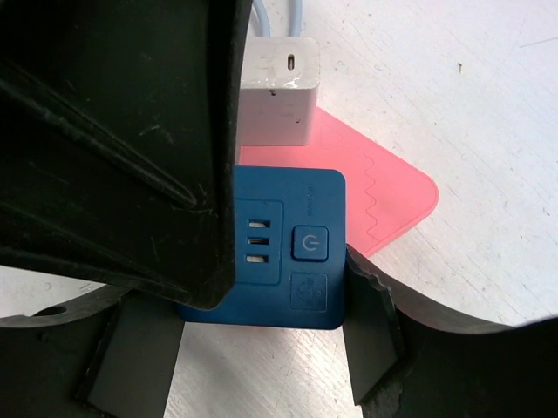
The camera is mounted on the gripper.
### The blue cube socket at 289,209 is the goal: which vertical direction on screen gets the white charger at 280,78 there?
Down

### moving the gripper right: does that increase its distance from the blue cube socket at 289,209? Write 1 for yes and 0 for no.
0

